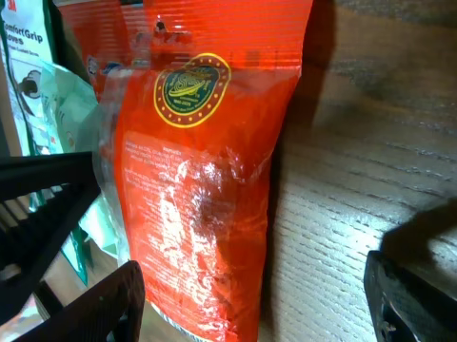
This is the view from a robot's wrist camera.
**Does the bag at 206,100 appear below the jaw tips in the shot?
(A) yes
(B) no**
B

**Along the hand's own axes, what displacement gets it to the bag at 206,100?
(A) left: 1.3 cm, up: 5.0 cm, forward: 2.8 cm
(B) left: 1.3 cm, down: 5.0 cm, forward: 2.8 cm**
A

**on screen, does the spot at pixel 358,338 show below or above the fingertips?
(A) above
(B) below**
B

